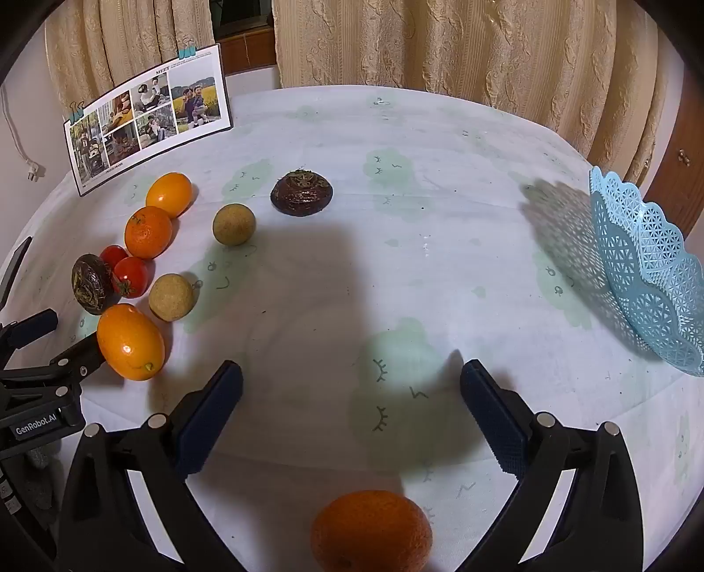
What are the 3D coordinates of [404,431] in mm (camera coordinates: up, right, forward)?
(-58, 22, 97)

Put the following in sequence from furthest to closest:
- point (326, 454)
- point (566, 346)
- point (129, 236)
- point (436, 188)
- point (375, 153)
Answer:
point (375, 153), point (436, 188), point (129, 236), point (566, 346), point (326, 454)

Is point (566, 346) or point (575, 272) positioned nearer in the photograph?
point (566, 346)

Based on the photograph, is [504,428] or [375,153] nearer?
[504,428]

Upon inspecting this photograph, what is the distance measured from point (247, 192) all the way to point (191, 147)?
191mm

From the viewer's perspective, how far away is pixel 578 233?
0.17 meters

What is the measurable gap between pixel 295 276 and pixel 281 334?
0.04 meters

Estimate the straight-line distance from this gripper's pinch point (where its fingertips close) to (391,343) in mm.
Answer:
23

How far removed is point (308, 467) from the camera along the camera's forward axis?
8.9 cm

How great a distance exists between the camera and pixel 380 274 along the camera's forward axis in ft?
0.48

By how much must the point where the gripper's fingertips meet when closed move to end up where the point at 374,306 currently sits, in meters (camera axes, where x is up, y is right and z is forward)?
(0.028, 0.011, 0.005)

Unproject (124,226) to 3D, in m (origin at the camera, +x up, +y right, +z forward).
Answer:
(0.060, -0.215, 0.188)

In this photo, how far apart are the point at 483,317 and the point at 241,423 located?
0.416 ft

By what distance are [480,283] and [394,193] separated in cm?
9.4

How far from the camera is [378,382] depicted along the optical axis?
0.11 meters

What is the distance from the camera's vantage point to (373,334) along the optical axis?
0.12m

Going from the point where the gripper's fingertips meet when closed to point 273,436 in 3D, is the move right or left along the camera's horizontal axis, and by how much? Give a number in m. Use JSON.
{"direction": "left", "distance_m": 0.032}

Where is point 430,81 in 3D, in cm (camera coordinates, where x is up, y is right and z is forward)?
(46.0, 18.1, 45.0)

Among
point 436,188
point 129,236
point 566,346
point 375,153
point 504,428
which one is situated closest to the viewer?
point 504,428

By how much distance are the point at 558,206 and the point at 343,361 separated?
24.6 centimetres

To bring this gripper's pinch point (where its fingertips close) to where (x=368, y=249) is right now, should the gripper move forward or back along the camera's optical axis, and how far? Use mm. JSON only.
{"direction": "forward", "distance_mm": 28}

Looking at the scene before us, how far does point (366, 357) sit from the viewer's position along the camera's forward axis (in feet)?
0.39

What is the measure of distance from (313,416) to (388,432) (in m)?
0.03

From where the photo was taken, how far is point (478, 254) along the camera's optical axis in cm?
15.4

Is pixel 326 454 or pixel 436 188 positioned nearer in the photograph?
pixel 326 454

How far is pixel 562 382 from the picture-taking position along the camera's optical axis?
103 mm

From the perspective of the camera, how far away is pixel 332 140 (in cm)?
25.4
